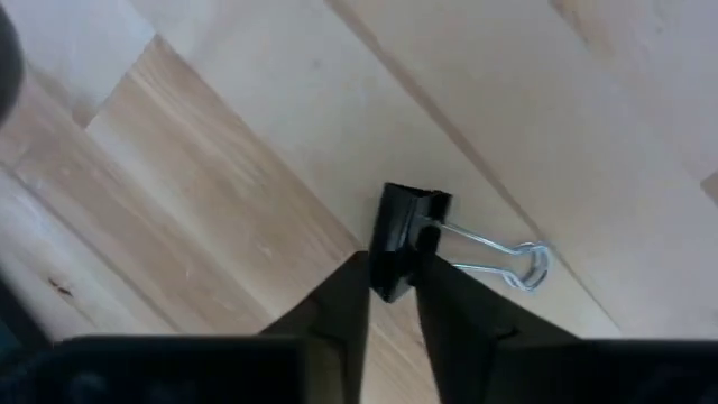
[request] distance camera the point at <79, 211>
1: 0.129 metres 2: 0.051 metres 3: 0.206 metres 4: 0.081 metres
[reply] 1: 0.129 metres
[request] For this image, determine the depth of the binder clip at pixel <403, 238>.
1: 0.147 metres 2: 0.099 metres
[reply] 2: 0.099 metres
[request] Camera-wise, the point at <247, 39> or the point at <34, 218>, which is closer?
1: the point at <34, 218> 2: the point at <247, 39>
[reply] 2: the point at <247, 39>
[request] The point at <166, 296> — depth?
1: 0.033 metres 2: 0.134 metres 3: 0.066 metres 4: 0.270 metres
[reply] 2: 0.134 metres
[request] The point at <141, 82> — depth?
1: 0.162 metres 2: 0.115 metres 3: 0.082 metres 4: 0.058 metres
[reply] 2: 0.115 metres
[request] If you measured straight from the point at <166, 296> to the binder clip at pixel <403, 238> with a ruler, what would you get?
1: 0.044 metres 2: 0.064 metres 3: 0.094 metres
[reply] 3: 0.094 metres
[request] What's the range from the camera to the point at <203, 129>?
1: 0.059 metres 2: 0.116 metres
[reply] 2: 0.116 metres
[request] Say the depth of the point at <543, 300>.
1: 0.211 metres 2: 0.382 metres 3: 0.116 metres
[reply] 3: 0.116 metres
